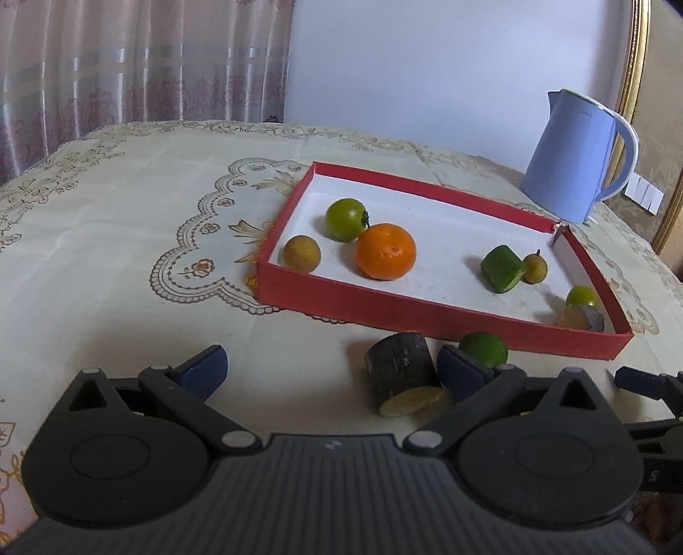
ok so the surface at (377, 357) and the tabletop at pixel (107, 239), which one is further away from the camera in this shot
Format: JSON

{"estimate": "tabletop at pixel (107, 239)"}

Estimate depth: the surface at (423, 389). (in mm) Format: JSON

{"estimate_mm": 133}

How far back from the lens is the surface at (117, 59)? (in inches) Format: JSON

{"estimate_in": 20.8}

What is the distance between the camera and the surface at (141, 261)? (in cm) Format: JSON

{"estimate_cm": 21.5}

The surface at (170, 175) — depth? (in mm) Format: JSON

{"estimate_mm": 338}

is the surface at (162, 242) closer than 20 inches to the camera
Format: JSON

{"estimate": true}

